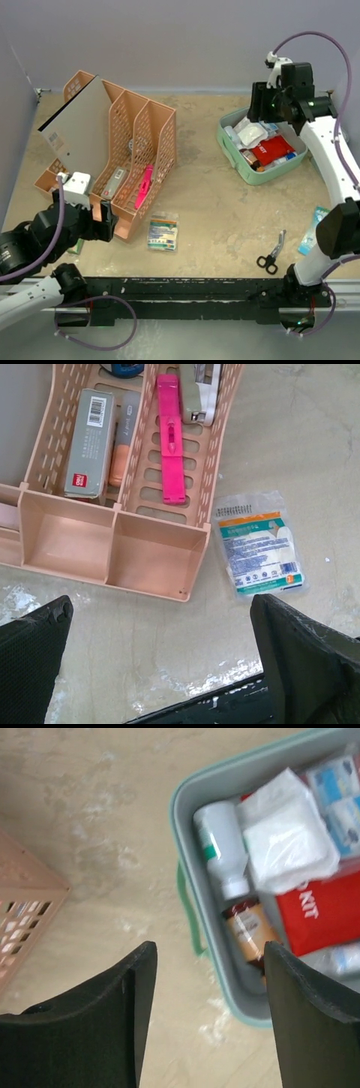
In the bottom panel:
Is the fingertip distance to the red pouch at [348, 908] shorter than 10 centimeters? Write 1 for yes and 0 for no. 0
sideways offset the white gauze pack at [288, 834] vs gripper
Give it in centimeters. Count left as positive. -7.6
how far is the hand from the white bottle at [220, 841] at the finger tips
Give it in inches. 8.2
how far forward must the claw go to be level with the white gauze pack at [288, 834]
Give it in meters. 0.184
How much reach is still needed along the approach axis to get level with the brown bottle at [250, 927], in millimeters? 117
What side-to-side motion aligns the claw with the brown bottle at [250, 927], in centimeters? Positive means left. -3.9
